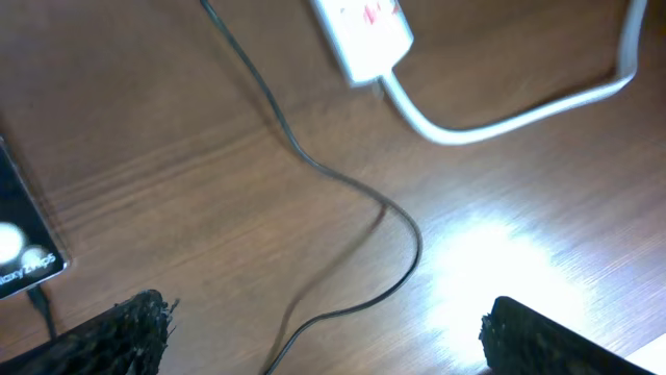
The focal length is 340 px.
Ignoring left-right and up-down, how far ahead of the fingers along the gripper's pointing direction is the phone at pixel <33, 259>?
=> ~163mm
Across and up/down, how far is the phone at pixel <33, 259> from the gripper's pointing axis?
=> 258mm left and 107mm down
